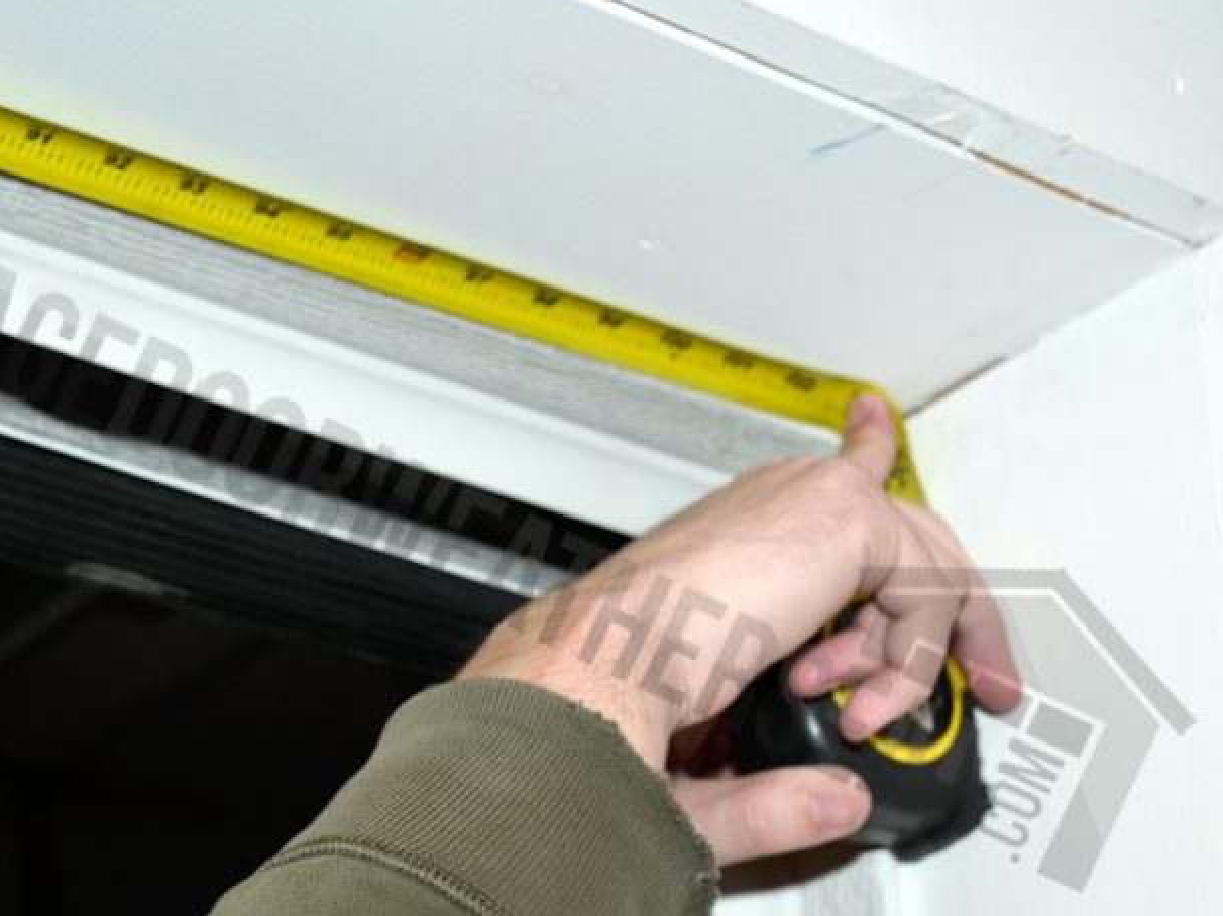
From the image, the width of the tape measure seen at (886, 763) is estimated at 8.0cm.
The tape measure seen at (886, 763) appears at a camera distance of 86.3cm.
